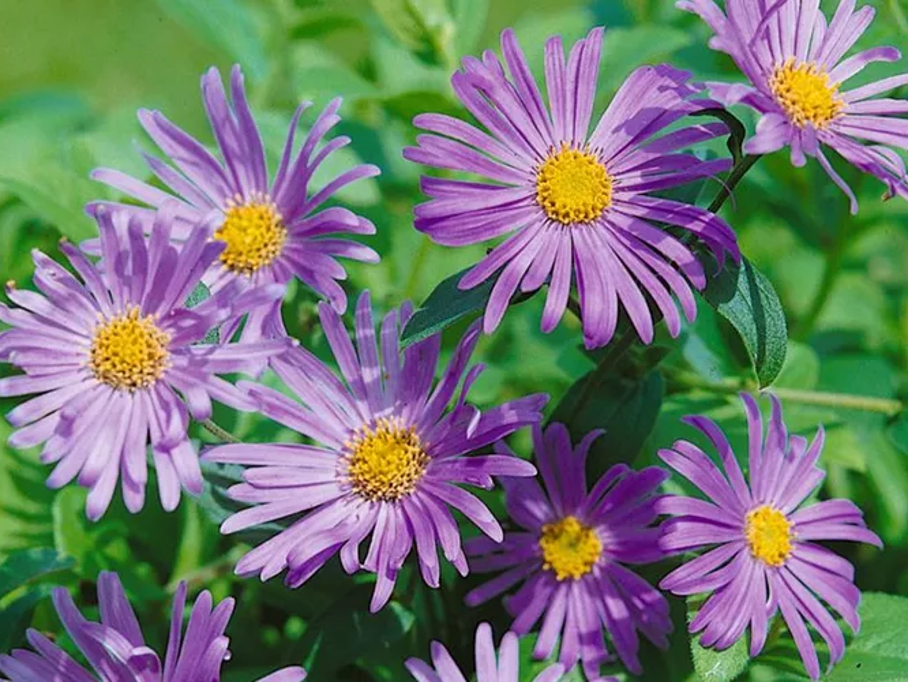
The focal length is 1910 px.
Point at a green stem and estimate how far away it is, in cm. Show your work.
Location: (795, 394)
Endpoints: (672, 378), (901, 408)
Size in pixels = sqrt((901 - 672)^2 + (408 - 378)^2) = 231 px
Physical size: about 3.5 cm
Distance from the camera = focal length * physical size / size in pixels = 1910 * 3.5 / 231 = 28.9 cm
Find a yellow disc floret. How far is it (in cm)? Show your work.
Location: (385, 460)
Endpoints: (368, 498), (402, 423)
Size in pixels = sqrt((402 - 368)^2 + (498 - 423)^2) = 82 px
Physical size: about 1.1 cm
Distance from the camera = focal length * physical size / size in pixels = 1910 * 1.1 / 82 = 25.6 cm
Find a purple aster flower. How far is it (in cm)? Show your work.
Location: (372, 456)
Endpoints: (236, 568), (481, 368)
Size in pixels = sqrt((481 - 236)^2 + (568 - 368)^2) = 316 px
Physical size: about 4.1 cm
Distance from the camera = focal length * physical size / size in pixels = 1910 * 4.1 / 316 = 24.8 cm
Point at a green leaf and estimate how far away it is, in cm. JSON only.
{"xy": [6, 491], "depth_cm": 30.6}
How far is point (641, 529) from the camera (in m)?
0.256
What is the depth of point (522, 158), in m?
0.248
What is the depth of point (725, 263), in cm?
24.2
